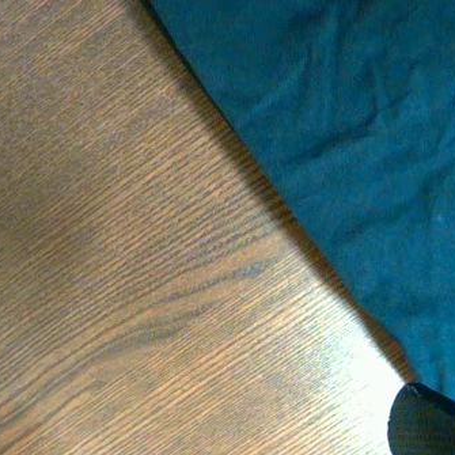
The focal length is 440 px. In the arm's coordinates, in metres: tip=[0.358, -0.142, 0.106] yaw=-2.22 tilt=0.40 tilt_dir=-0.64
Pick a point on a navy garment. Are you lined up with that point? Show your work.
Navy garment: pixel (424, 113)
Going straight down, the gripper lands at: (188, 308)
Gap right in the picture ≈ 0.101 m
Gap up in the picture ≈ 0.088 m
Picture right, in the arm's axes = (cos(yaw), sin(yaw)) = (cos(-2.22), sin(-2.22)) = (-0.605, -0.797)
Picture up, in the arm's axes = (-sin(yaw), cos(yaw)) = (0.797, -0.605)
Move = gap right × picture right + gap up × picture up = 0.101 × (-0.605, -0.797) + 0.088 × (0.797, -0.605) = (0.009, -0.134) m
Target = tip + move = (0.358, -0.142) + (0.009, -0.134) = (0.367, -0.276) m
Distance to move = √(0.009² + (-0.134)²) = 0.134 m
Lined up (within 0.02 m)? 0.134 ≥ 0.02, so no
